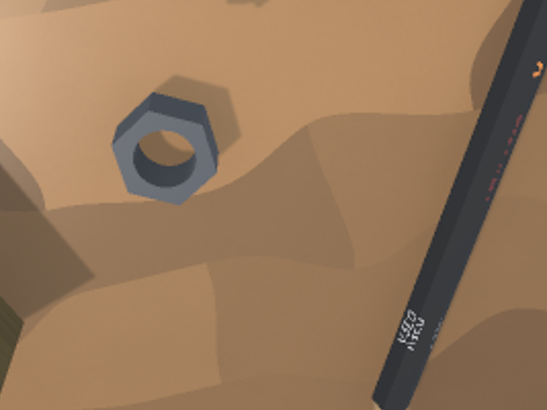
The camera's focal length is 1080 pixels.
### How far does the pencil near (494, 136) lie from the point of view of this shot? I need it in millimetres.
It's roughly 184 mm from the lens.

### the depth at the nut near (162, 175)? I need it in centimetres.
Close to 19.1 cm.

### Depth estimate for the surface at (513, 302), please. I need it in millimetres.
The depth is 209 mm.

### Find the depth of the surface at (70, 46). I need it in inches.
It's roughly 7.2 in from the lens.

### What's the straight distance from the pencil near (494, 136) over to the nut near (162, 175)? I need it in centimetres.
~5.8 cm

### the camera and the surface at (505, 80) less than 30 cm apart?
yes

